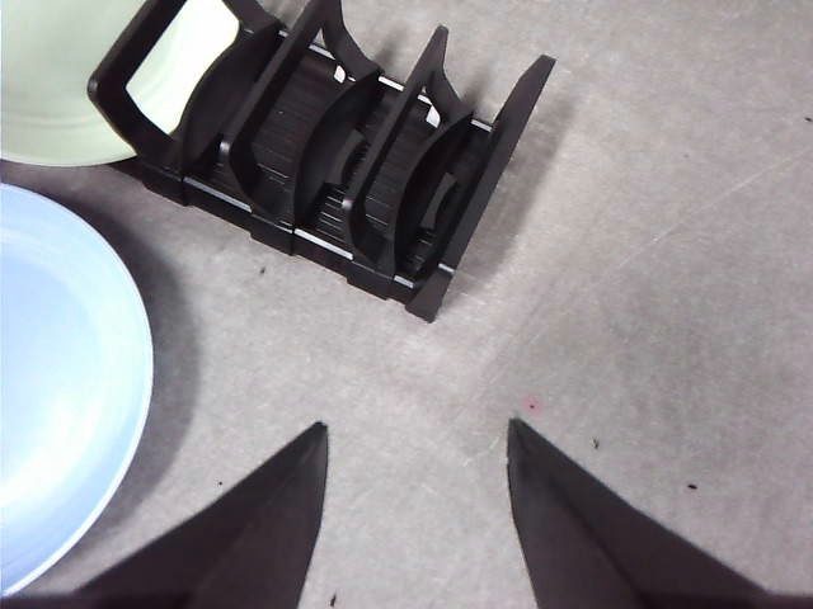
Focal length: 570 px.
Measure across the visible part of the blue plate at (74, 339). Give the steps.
True size ≈ 14.5 cm
Edge pixels: (76, 216), (76, 542)
Size in the image = 542 - 216 = 326 px
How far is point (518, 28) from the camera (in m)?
0.365
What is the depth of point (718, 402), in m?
0.310
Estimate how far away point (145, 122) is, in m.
0.270
